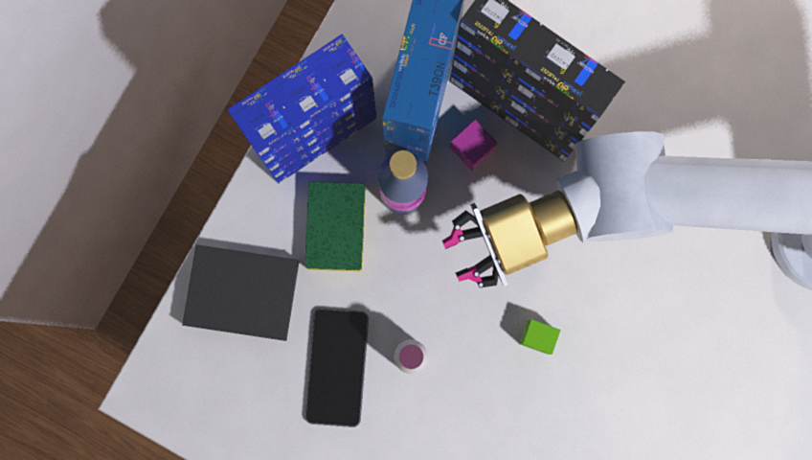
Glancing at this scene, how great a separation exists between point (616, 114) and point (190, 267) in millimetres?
599

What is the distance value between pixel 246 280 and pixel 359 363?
0.181m

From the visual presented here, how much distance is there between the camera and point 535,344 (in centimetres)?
149.4

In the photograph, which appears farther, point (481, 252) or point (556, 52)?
point (481, 252)

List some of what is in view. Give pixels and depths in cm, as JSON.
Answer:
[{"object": "box", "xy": [240, 292], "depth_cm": 151.9}, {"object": "bottle", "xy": [411, 356], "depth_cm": 143.5}]

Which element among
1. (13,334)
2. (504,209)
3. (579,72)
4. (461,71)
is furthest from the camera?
(13,334)

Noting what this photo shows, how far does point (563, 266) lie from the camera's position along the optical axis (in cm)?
155.1

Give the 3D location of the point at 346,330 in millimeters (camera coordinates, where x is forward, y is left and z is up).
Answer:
(1533, 78, -130)

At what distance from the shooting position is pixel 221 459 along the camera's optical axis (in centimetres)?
152.3

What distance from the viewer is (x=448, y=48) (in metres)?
1.303

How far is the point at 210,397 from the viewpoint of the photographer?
5.025 ft

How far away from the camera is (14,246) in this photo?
1766mm

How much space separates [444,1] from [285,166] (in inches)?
12.41

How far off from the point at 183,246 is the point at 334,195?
101.9 centimetres

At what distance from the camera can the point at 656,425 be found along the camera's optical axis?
1.530 m

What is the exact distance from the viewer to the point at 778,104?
5.168 ft

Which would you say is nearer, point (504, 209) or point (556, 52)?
point (556, 52)

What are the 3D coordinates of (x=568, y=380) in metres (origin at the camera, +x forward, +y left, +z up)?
(1.535, -0.211, -0.196)
